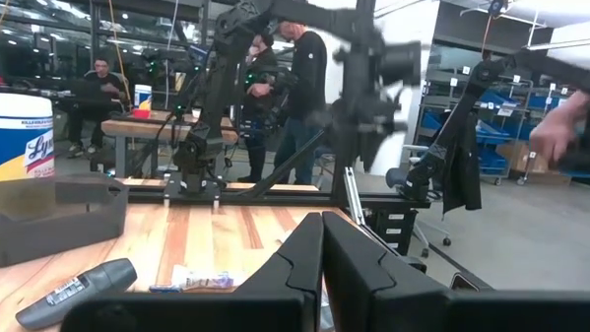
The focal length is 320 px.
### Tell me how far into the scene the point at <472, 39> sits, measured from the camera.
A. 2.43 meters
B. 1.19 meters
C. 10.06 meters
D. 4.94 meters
D.

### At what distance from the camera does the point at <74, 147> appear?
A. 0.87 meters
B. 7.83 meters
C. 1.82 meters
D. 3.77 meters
D.

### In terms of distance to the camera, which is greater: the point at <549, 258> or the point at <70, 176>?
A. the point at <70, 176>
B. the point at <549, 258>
B.

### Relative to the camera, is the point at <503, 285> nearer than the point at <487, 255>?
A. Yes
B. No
A.

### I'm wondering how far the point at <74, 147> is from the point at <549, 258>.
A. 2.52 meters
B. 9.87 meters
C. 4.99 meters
C.

